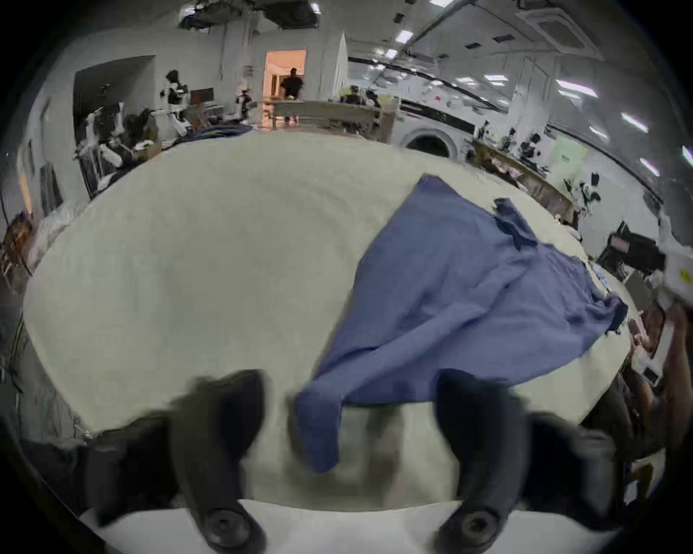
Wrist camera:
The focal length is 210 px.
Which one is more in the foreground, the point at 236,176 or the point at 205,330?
point at 205,330

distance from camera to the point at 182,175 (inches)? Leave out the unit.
12.4

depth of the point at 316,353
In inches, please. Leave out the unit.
5.5

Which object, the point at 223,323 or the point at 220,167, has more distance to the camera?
point at 220,167

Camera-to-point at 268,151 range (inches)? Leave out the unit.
17.5

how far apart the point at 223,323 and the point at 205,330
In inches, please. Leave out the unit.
0.7

